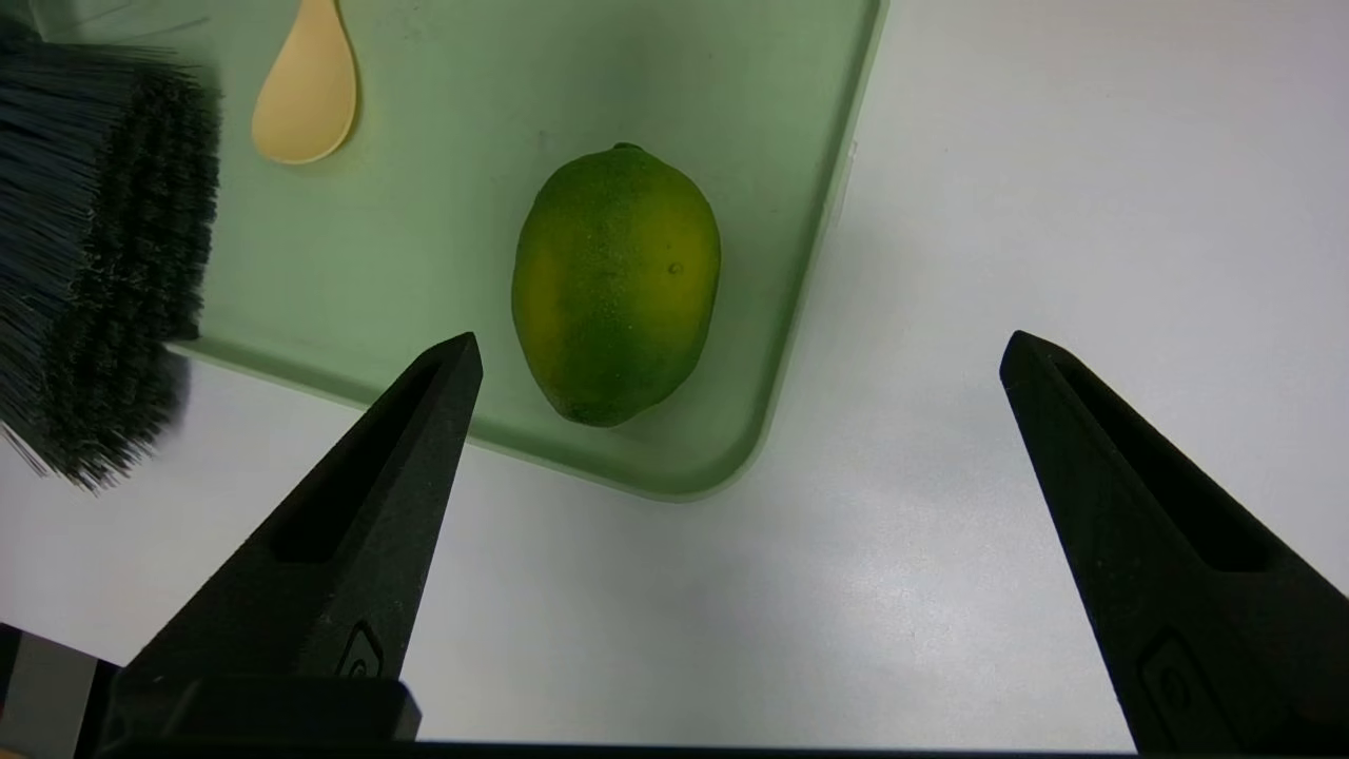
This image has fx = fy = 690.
> Estimate the physical length of the lime from the picture. Measure in cm. Digits only.
8.2
> Not the length, the width: how wide is the lime (cm)? Digits only.
5.8
